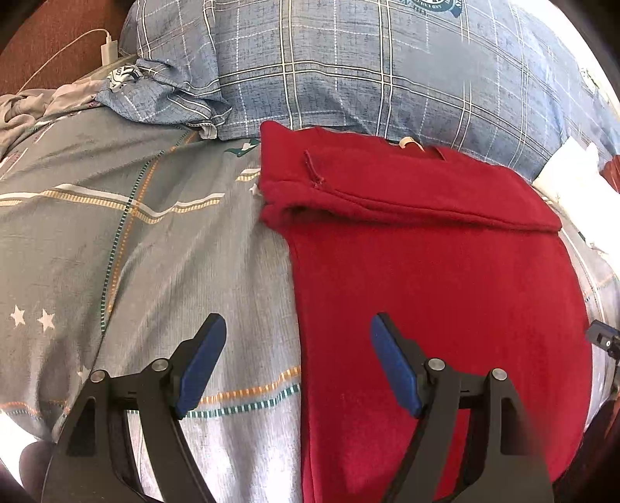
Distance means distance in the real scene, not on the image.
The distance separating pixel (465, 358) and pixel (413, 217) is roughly 4.7 inches.
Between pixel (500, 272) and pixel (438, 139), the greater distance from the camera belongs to pixel (438, 139).
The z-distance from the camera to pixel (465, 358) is 4.6 inches.
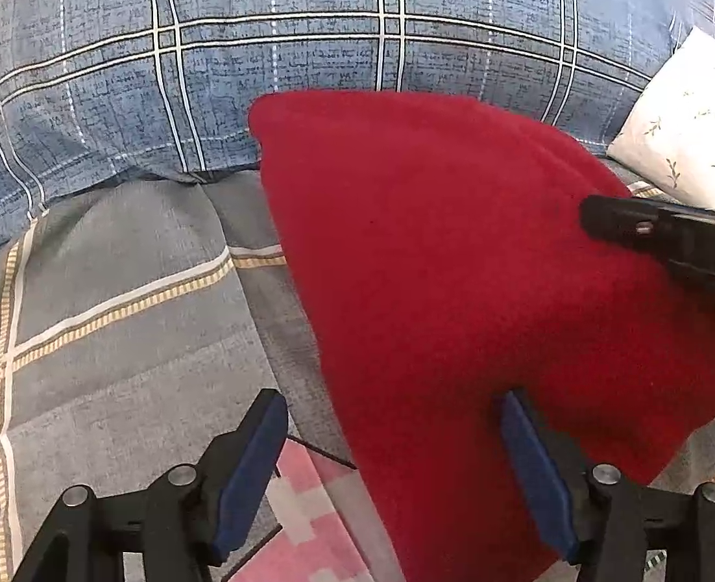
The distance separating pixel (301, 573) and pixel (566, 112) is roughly 14.9 inches.
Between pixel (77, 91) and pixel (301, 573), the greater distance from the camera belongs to pixel (77, 91).
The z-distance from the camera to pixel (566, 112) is 11.7 inches.
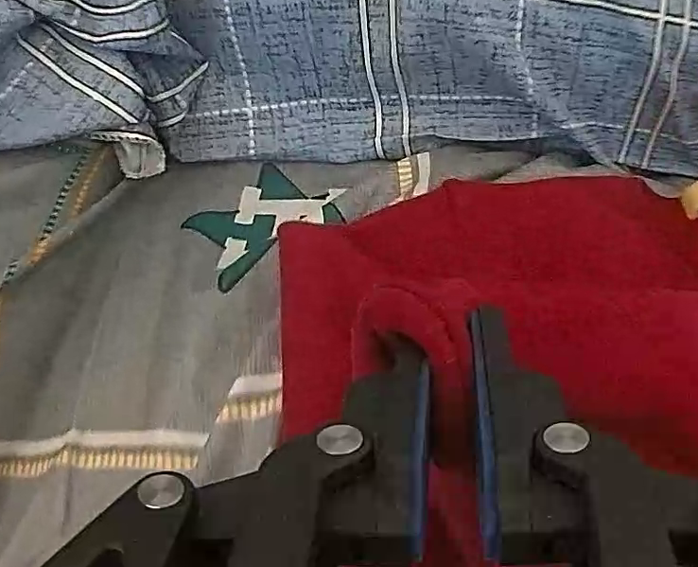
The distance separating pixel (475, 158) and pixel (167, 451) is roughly 8.1 inches.
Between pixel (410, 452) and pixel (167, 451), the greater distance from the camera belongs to pixel (167, 451).
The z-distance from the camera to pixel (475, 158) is 11.6 inches.
